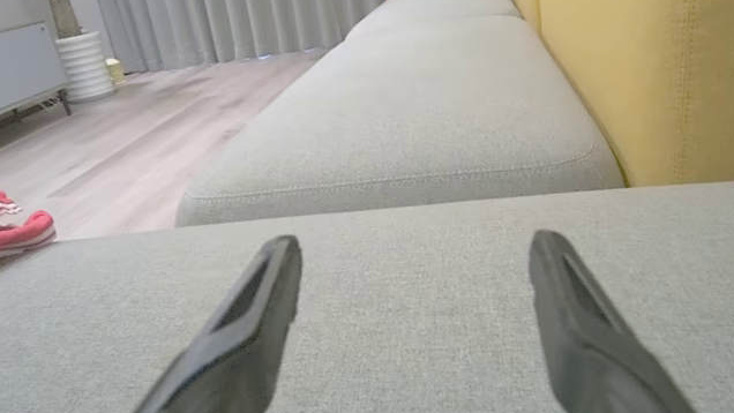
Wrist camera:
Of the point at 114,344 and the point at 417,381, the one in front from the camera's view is the point at 417,381.
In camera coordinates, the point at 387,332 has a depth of 31.5 cm.
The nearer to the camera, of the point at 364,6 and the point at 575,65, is the point at 575,65.
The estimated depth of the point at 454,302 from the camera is 32.8 cm.
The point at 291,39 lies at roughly 384.2 cm from the camera.
